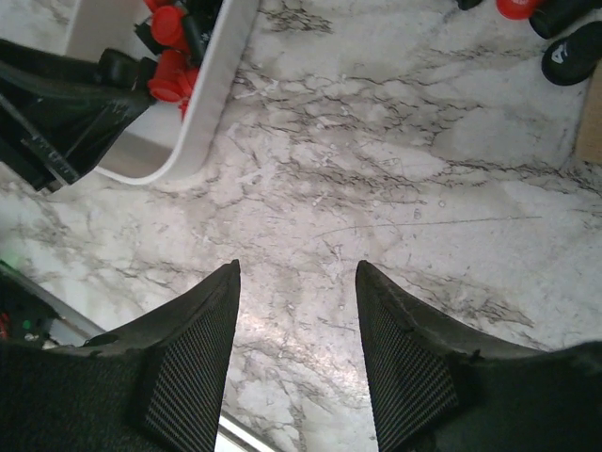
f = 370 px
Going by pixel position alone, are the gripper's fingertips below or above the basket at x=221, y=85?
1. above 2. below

2

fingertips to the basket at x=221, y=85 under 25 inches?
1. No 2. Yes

2

